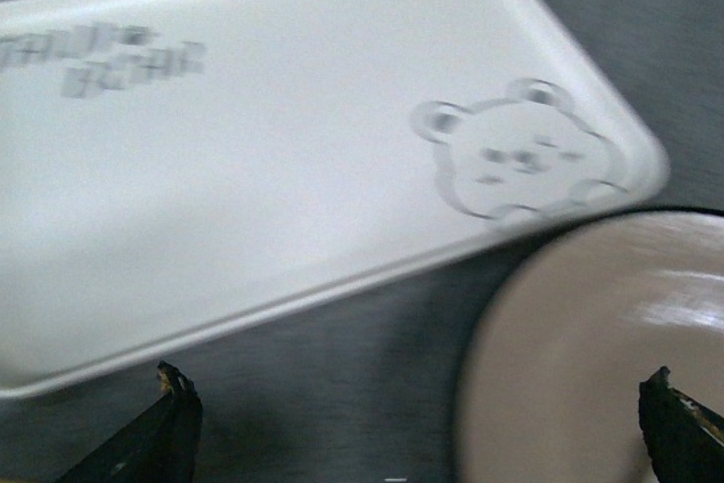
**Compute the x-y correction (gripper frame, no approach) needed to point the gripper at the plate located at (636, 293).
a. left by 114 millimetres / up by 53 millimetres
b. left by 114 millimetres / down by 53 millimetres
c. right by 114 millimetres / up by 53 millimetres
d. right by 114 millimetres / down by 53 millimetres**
d.

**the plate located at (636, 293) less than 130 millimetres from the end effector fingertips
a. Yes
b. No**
b.

